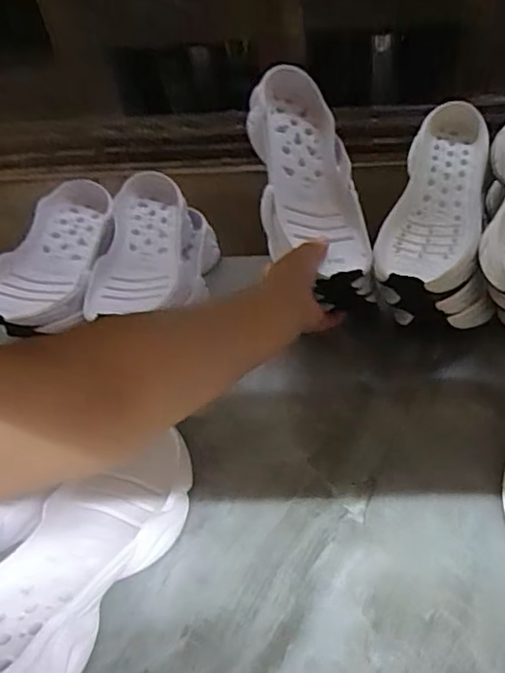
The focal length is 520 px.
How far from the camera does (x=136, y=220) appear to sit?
2.583ft

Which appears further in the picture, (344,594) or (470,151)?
(470,151)

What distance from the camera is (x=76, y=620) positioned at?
342 mm

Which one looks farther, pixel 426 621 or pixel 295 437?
pixel 295 437

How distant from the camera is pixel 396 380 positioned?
0.553m

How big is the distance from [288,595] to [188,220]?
567 mm

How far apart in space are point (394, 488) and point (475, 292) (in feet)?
0.899

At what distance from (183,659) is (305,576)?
0.103m

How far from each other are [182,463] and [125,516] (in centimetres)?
6.4

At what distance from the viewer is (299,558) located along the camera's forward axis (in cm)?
38.0

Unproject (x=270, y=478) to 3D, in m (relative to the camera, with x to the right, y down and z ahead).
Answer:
(0.017, 0.131, 0.464)

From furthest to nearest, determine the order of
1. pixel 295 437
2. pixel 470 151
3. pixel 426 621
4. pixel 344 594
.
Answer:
pixel 470 151
pixel 295 437
pixel 344 594
pixel 426 621

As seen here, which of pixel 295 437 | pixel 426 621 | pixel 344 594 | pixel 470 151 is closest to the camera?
pixel 426 621

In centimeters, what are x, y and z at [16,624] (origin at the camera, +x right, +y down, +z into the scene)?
(-15.7, 19.6, 35.1)

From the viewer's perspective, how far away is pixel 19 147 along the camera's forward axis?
6.932ft

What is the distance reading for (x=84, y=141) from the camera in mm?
2074

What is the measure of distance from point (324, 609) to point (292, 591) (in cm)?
2.9

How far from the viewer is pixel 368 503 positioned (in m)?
0.412

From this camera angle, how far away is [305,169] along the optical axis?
0.662m

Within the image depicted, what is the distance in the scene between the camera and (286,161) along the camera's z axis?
665 millimetres

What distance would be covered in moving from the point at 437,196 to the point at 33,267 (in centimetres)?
49.0

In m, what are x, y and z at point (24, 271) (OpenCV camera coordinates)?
(-0.255, -0.055, 0.742)
